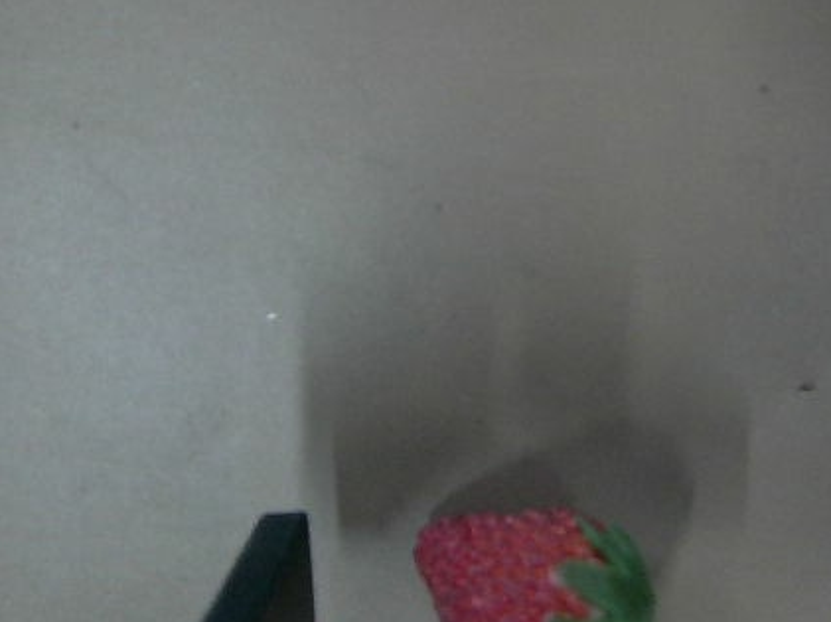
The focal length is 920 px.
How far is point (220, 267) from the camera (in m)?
0.151
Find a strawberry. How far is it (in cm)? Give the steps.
Position in the image: (539, 589)
Edges: (431, 591), (652, 591)
Apparent span = 652 - 431 = 221 px
Real span ≈ 3.5 cm
Depth = focal length × real span / apparent span = 920 × 3.5 / 221 = 14.6 cm
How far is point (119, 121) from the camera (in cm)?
14.6
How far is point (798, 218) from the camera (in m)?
0.152
